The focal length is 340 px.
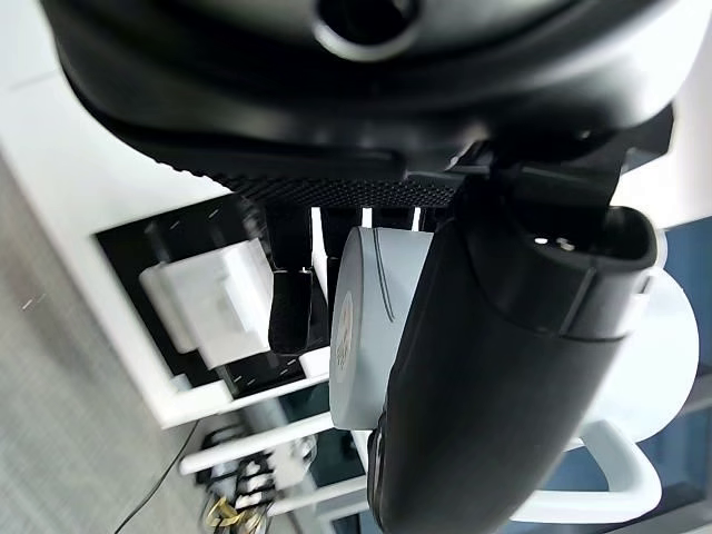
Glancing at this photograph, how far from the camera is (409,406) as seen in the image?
7.4 centimetres

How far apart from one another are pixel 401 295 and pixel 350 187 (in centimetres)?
3.8

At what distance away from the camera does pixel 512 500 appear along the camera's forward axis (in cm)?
7.3

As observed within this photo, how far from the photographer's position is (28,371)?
2.383 feet

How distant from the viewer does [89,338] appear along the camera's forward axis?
0.880m

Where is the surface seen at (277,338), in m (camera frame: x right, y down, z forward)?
(-0.042, 0.026, 0.147)

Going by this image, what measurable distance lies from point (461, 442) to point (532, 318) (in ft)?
0.104

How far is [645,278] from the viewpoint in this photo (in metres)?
0.049

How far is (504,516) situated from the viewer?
77 millimetres

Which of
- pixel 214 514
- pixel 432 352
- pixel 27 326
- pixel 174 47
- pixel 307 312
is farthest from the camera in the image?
pixel 214 514

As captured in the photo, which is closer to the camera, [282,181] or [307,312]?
[282,181]

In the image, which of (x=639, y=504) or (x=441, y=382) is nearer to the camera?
(x=441, y=382)

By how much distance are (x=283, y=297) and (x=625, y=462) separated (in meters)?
0.141

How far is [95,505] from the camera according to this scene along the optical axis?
30.10 inches

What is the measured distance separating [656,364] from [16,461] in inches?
40.28

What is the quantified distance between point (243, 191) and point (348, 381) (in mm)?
66

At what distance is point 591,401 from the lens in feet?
0.199

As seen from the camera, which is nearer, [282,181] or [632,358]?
[282,181]

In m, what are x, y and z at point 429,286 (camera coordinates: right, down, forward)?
(0.011, 0.001, 0.066)

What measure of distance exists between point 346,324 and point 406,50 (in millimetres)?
93

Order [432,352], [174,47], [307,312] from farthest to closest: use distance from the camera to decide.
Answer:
[307,312], [432,352], [174,47]

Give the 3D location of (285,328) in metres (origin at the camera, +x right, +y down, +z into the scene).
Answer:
(-0.038, 0.021, 0.147)

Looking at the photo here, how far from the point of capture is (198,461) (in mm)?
1089
